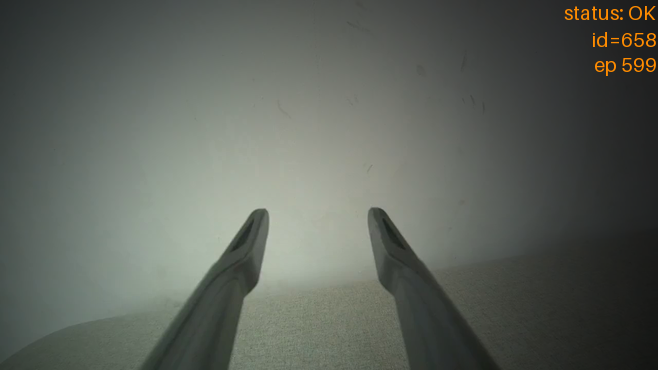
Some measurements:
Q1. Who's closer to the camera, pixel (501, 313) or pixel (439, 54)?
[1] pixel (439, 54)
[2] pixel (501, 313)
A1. [2]

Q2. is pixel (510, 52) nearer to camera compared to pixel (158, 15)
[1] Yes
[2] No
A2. [2]

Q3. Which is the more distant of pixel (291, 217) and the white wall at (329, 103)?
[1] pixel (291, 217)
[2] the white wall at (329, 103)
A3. [1]

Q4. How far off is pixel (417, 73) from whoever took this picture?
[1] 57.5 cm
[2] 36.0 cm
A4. [2]

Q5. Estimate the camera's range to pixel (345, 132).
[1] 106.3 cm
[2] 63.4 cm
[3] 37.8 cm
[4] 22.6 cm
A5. [3]

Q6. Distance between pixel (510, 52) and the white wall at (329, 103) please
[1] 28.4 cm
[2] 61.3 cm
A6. [1]

